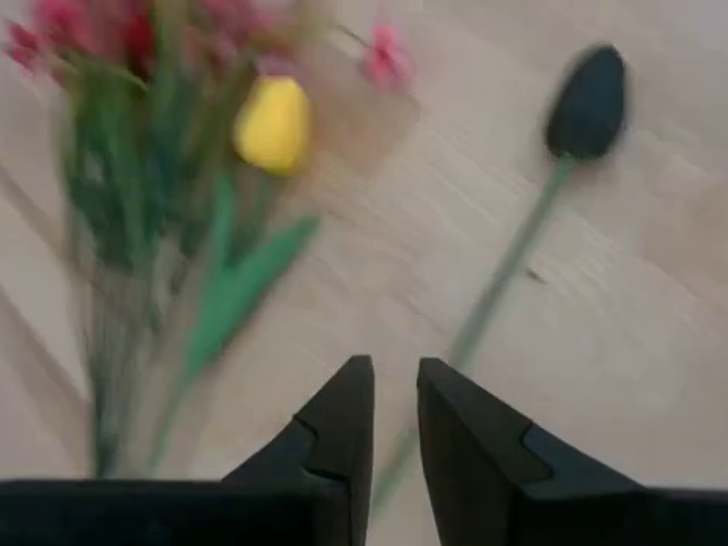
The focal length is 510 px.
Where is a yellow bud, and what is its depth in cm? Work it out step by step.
Pixel: (272, 123)
Edge pixels: (269, 172), (275, 77)
Apparent size = sqrt((275 - 269)^2 + (172 - 77)^2) = 95 px
Real size ≈ 4.5 cm
Distance = focal length * real size / apparent size = 510 * 4.5 / 95 = 24.2 cm
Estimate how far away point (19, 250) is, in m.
0.307
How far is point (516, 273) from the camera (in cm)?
22.9
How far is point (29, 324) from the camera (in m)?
0.293
